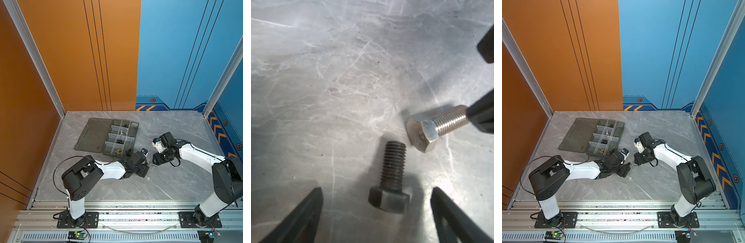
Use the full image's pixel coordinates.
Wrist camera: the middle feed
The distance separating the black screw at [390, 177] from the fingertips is 17 millimetres.
